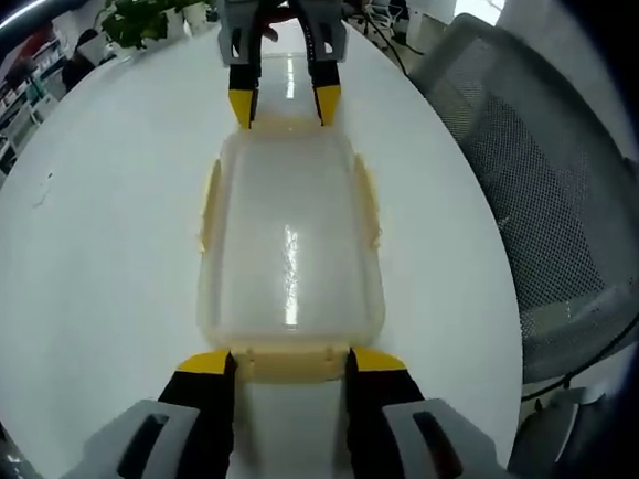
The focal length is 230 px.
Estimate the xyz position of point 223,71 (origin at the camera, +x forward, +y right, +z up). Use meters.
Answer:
(0.269, -0.141, 0.261)

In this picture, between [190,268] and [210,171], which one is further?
[210,171]

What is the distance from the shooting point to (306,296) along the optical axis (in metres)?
0.129

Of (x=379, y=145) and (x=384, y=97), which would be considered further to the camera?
(x=384, y=97)

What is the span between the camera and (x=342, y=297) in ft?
0.430

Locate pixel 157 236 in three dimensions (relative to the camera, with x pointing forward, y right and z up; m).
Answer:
(0.146, -0.122, 0.002)

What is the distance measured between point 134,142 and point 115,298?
190 millimetres

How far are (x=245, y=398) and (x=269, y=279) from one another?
0.074 meters

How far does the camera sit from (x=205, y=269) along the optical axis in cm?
13.5

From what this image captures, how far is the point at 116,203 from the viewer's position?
158 mm

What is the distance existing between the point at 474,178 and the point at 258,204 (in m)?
0.204

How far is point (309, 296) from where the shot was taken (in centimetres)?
12.9

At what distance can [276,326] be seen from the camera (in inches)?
4.70

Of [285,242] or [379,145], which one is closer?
[285,242]

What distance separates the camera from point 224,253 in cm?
13.8

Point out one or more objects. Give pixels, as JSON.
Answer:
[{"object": "potted plant", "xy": [152, 13]}, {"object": "white table", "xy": [96, 251]}, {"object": "clear plastic container", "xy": [291, 240]}, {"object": "grey mesh office chair", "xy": [551, 194]}]

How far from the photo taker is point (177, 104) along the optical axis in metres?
0.228

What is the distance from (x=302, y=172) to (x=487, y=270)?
0.165 meters
